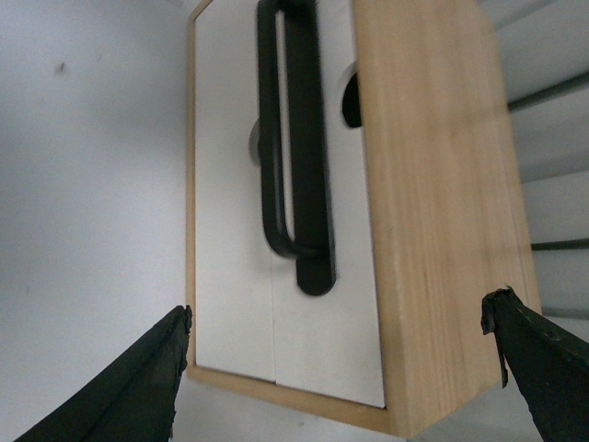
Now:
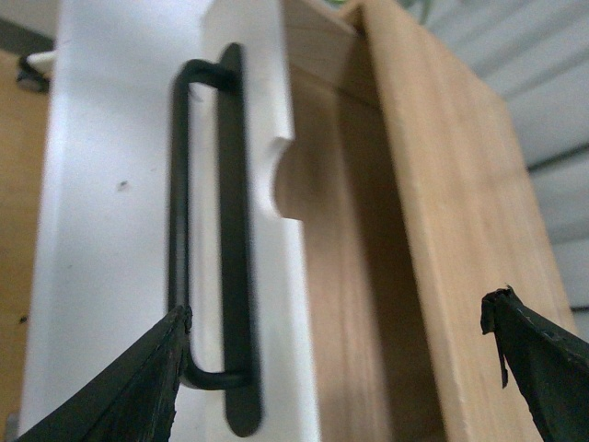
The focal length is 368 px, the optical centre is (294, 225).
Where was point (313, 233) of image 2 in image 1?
hidden
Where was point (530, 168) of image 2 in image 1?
[512, 103]
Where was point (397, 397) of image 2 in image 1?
hidden
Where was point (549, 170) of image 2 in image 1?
[531, 105]
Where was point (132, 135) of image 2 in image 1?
[74, 14]
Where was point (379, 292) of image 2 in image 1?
hidden
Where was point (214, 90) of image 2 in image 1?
out of view
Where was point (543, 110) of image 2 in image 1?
[534, 38]
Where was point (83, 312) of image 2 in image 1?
[7, 198]
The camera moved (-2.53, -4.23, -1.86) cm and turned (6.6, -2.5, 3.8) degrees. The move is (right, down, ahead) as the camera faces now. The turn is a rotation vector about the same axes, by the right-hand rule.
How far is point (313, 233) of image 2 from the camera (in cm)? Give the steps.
In image 1: hidden, so can't triangulate
Depth by eye ≈ 27.1 cm
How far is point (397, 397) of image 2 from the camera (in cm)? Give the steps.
In image 1: hidden, so can't triangulate
Depth by eye ≈ 27.0 cm
